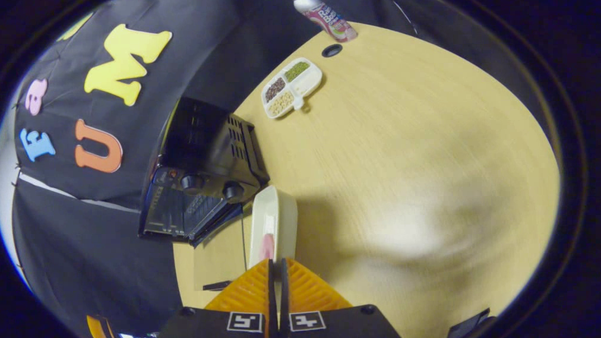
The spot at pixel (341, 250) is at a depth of 21.1 cm.
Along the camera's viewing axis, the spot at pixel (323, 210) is 25.0 cm out.
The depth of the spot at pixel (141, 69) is 38.8 cm.
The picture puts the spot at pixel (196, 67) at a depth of 48.4 cm.
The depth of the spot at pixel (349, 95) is 28.2 cm.
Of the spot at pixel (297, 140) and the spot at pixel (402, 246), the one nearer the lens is the spot at pixel (402, 246).
